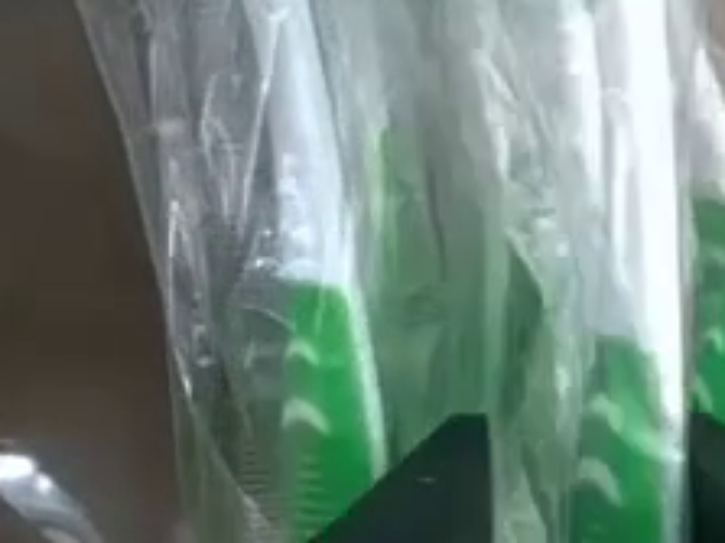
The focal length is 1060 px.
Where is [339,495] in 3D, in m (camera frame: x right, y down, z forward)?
(-0.002, 0.021, 0.100)

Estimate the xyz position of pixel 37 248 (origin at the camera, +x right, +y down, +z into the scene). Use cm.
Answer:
(-4.5, -0.3, 15.6)

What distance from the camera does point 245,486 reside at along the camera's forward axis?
10.7 cm

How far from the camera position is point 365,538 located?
7.7 centimetres

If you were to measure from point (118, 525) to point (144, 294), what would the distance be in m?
0.03

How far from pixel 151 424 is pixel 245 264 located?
68 mm

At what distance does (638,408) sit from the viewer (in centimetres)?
8.8

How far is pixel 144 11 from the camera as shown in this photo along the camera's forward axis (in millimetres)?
99

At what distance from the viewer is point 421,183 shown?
0.10 m

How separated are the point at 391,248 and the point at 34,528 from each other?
0.09 metres

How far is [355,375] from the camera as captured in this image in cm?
9.9

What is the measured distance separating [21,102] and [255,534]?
78 millimetres

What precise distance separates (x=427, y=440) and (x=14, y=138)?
0.281 ft

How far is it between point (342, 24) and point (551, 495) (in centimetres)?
4.6

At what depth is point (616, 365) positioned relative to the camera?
0.289 feet

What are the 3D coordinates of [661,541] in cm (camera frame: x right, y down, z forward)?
(2.6, 2.4, 9.0)

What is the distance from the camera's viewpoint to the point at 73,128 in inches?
6.16

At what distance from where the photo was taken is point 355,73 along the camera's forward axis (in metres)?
0.10
